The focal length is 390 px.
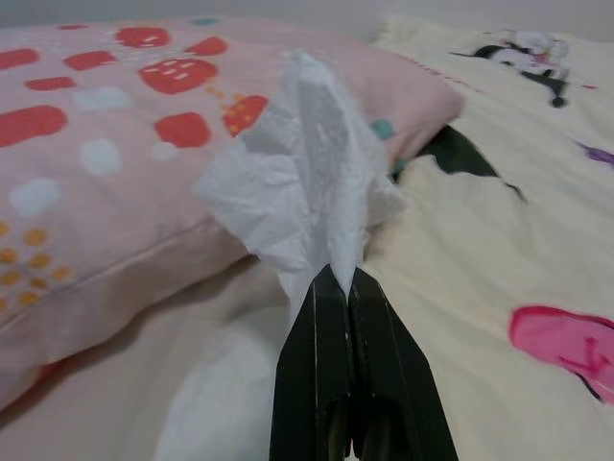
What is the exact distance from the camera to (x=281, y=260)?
0.485 ft

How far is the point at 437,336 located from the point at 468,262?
7.0cm

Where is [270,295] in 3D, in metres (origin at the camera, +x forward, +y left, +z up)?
(0.278, 0.027, -0.048)

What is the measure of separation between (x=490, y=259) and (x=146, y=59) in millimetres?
268

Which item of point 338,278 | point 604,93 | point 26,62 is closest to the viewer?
point 338,278

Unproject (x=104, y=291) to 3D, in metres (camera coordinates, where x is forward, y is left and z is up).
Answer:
(0.203, 0.107, -0.033)

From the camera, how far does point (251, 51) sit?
27.9 centimetres

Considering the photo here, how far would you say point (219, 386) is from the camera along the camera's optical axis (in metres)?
0.214

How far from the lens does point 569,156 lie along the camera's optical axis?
0.413 m

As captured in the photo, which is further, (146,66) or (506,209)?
(506,209)

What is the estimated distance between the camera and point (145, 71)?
0.810 feet

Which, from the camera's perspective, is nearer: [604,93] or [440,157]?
[440,157]

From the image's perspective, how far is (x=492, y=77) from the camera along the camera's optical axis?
57.8 centimetres

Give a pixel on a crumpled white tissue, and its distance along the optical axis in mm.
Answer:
[302,182], 140 mm

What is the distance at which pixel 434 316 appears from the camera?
22.1cm

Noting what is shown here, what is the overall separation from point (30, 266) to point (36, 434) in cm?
9.8

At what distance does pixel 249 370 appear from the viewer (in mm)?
223

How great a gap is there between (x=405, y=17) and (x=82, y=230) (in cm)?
73.3
